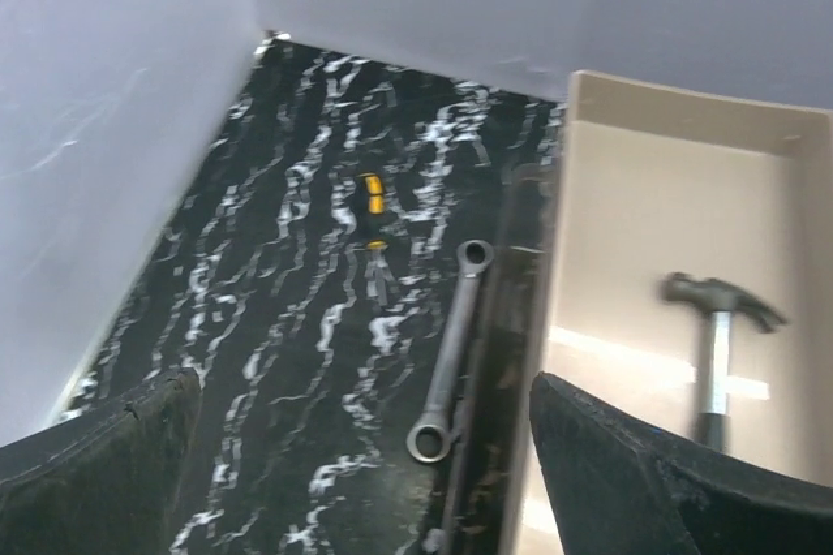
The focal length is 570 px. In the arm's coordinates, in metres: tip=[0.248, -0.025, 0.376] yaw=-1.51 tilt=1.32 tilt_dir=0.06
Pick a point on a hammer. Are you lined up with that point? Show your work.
Hammer: at (720, 298)
Going straight down, the gripper lands at: (364, 523)
Gap right in the picture ≈ 0.209 m
Gap up in the picture ≈ 0.104 m
Picture right, in the arm's axes = (cos(yaw), sin(yaw)) = (cos(-1.51), sin(-1.51)) = (0.061, -0.998)
Picture up, in the arm's axes = (-sin(yaw), cos(yaw)) = (0.998, 0.061)
Move = gap right × picture right + gap up × picture up = 0.209 × (0.061, -0.998) + 0.104 × (0.998, 0.061) = (0.117, -0.202) m
Target = tip + move = (0.248, -0.025) + (0.117, -0.202) = (0.365, -0.227) m
Distance to move = √(0.117² + (-0.202)²) = 0.233 m
Lined up (within 0.02 m)? 0.233 ≥ 0.02, so no
